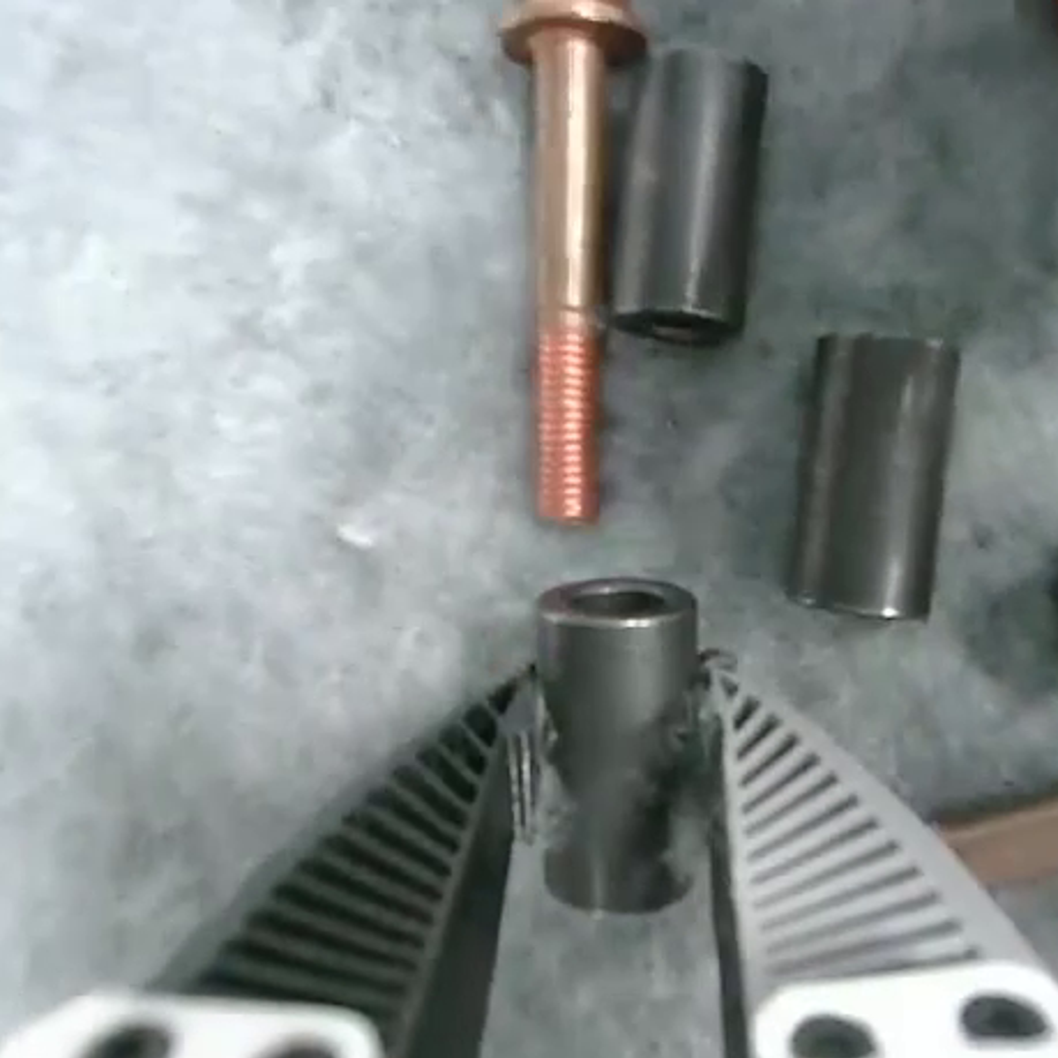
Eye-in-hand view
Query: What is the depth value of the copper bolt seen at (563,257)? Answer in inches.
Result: Maybe 5.5 in.
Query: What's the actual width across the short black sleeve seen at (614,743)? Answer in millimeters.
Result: Best guess: 17 mm.
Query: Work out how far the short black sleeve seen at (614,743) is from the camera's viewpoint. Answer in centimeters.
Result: Looks like 11.5 cm.
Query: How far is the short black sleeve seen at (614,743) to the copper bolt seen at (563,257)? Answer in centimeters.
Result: I get 6.5 cm.
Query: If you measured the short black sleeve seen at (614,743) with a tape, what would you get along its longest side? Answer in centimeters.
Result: Probably 3.9 cm.
